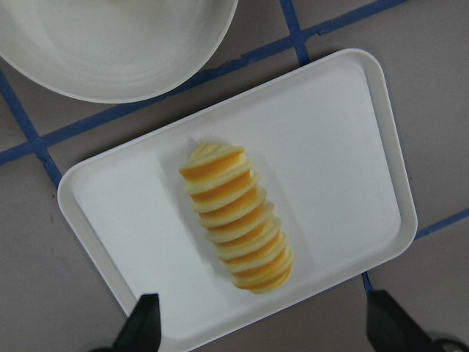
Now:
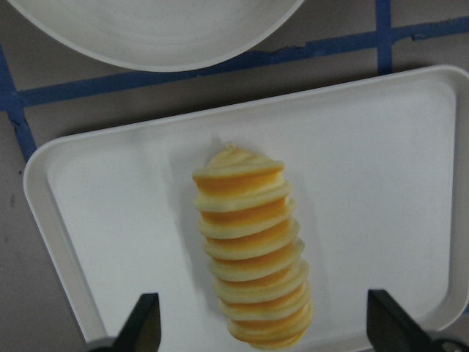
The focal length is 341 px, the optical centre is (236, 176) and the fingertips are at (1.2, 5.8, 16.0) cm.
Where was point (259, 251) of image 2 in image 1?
[238, 215]
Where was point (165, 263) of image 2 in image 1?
[174, 243]
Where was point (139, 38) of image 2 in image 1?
[119, 80]
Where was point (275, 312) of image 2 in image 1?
[262, 259]
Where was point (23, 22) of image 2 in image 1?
[37, 88]
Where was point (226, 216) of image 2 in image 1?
[208, 194]
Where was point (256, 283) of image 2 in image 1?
[242, 239]
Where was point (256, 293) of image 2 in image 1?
[244, 248]
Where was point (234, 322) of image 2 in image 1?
[234, 275]
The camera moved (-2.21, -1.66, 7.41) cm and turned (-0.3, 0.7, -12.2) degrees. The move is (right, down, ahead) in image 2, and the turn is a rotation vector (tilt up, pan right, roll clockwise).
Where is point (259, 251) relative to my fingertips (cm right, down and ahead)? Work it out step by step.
Same point in image 1: (238, 215)
Lens distortion: small
Corrected for the turn = (238, 215) rotated by (0.3, -0.7, 12.2) degrees = (226, 212)
Parallax in y = 212 − 251 = -39 px
Pixels from centre = 212 − 176 = 36 px
Depth = (focal length × move down − pixels from centre × move ahead) ÷ parallax = (341 × (-1.66) − 36 × 7.41) ÷ (-39) = (-566.06 − 266.76) ÷ (-39) = -832.82 ÷ (-39) = 21.4 cm
Right of the camera = (x − centre x) × depth ÷ focal length = (259 − 236) × 21.4 ÷ 341 = 1.4 cm
Down from the camera = (y − centre y) × depth ÷ focal length = (251 − 176) × 21.4 ÷ 341 = 4.7 cm
From the fingertips = (right, down, depth) − fingertips = (1.4, 4.7, 21.4) − (1.2, 5.8, 16.0) = (0.2, -1.1, 5.4) cm
Would closing now pinch that exact spot? no
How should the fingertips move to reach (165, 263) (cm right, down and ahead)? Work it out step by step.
Same point in image 1: (174, 243)
Lens distortion: small
Corrected for the turn = (174, 243) rotated by (0.3, -0.7, 12.2) degrees = (157, 226)
Parallax in y = 226 − 263 = -37 px
Pixels from centre = 226 − 176 = 50 px
Depth = (focal length × move down − pixels from centre × move ahead) ÷ parallax = (341 × (-1.66) − 50 × 7.41) ÷ (-37) = (-566.06 − 370.5) ÷ (-37) = -936.56 ÷ (-37) = 25.3 cm
Right of the camera = (x − centre x) × depth ÷ focal length = (165 − 236) × 25.3 ÷ 341 = -5.3 cm
Down from the camera = (y − centre y) × depth ÷ focal length = (263 − 176) × 25.3 ÷ 341 = 6.5 cm
From the fingertips = (right, down, depth) − fingertips = (-5.3, 6.5, 25.3) − (1.2, 5.8, 16.0) = (-6.5, 0.7, 9.3) cm
Would closing now pinch that exact spot? no
